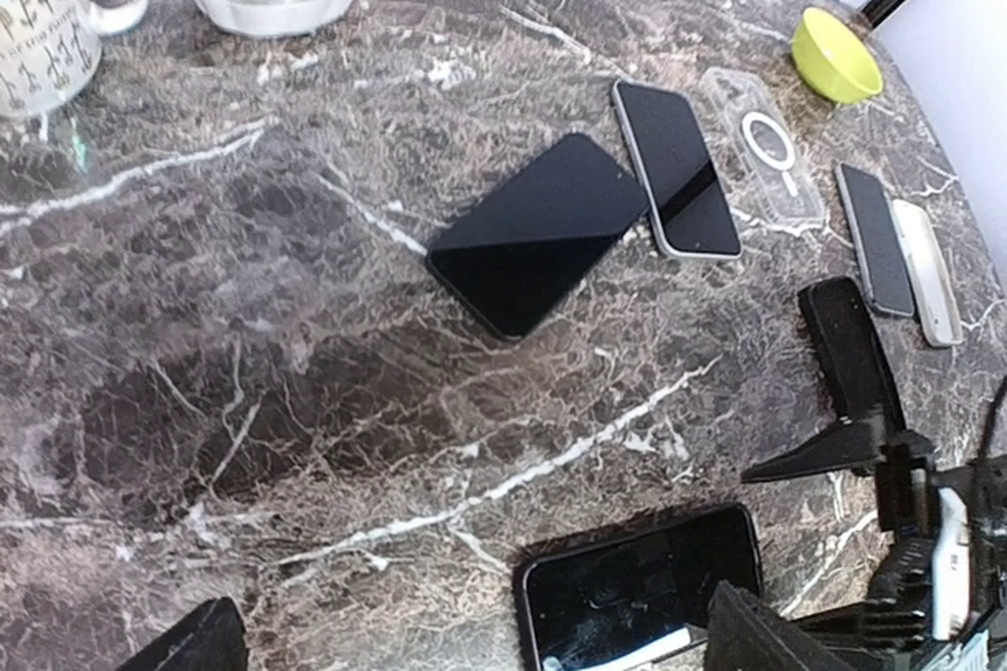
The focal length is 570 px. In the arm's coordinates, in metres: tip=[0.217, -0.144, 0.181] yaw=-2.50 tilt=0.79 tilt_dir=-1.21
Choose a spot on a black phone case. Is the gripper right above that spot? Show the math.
Black phone case: at (850, 352)
Where the gripper would land: (376, 566)
Error right in the picture ≈ 0.348 m
Error up in the picture ≈ 0.125 m
Picture right, in the arm's axes = (cos(yaw), sin(yaw)) = (cos(-2.50), sin(-2.50)) = (-0.801, -0.598)
Picture up, in the arm's axes = (-sin(yaw), cos(yaw)) = (0.598, -0.801)
Move = error right × picture right + error up × picture up = 0.348 × (-0.801, -0.598) + 0.125 × (0.598, -0.801) = (-0.204, -0.308) m
New position = tip + move = (0.217, -0.144) + (-0.204, -0.308) = (0.013, -0.452) m
Length of the move = √((-0.204)² + (-0.308)²) = 0.369 m
Lined up (within 0.02 m)? 0.369 ≥ 0.02, so no
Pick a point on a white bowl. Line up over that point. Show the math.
White bowl: at (306, 14)
Where the gripper would land: (376, 566)
Error right in the picture ≈ -0.065 m
Error up in the picture ≈ 0.314 m
Picture right, in the arm's axes = (cos(yaw), sin(yaw)) = (cos(-2.50), sin(-2.50)) = (-0.801, -0.598)
Picture up, in the arm's axes = (-sin(yaw), cos(yaw)) = (0.598, -0.801)
Move = error right × picture right + error up × picture up = -0.065 × (-0.801, -0.598) + 0.314 × (0.598, -0.801) = (0.240, -0.213) m
New position = tip + move = (0.217, -0.144) + (0.240, -0.213) = (0.457, -0.357) m
Length of the move = √(0.240² + (-0.213)²) = 0.321 m
Already lined up (within 0.02 m)? 0.321 ≥ 0.02, so no
